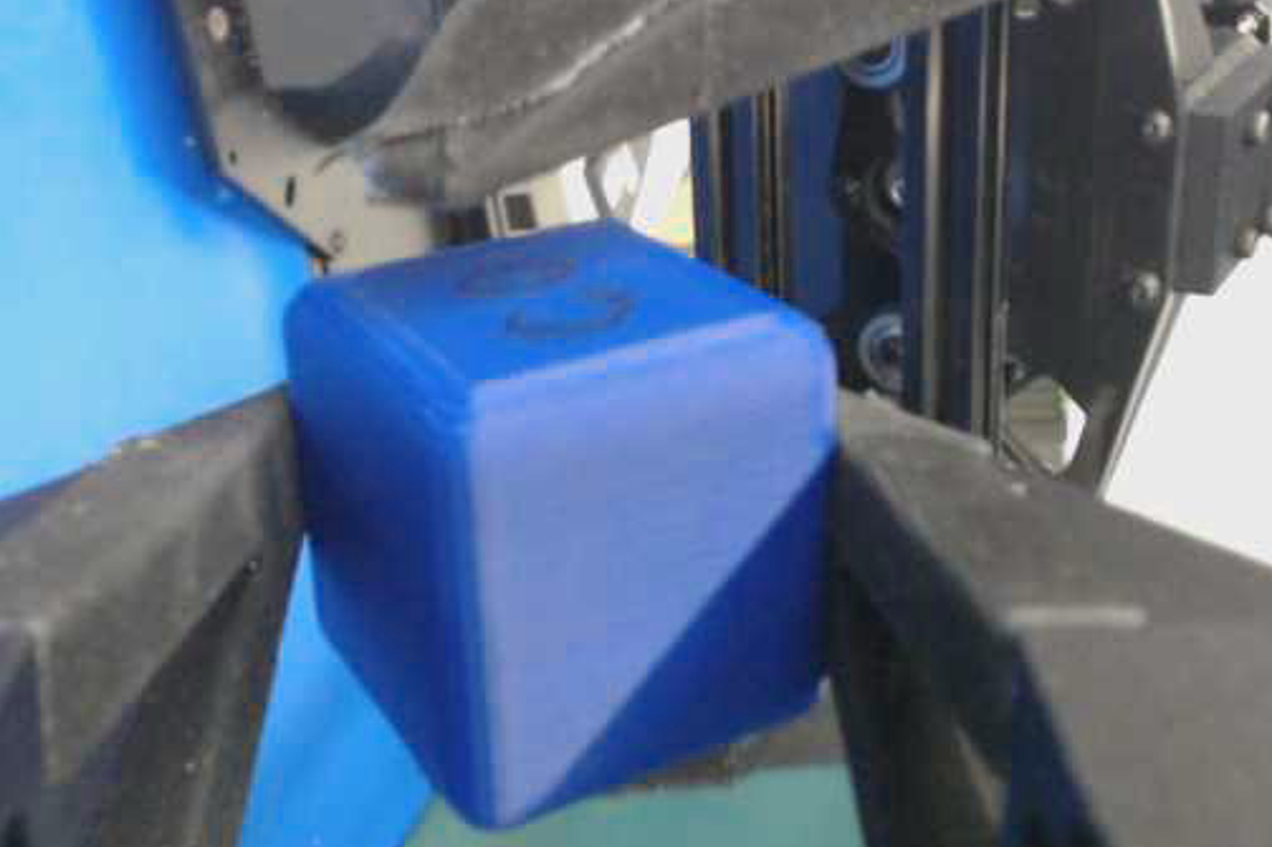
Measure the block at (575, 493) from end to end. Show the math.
Physical size ≈ 5.2 cm
Endpoints: (532, 233), (624, 782)
Size in pixels = √((624 − 532)² + (782 − 233)²) = 557 px
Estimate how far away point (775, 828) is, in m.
0.71
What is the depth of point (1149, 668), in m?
0.09
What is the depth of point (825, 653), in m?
0.15
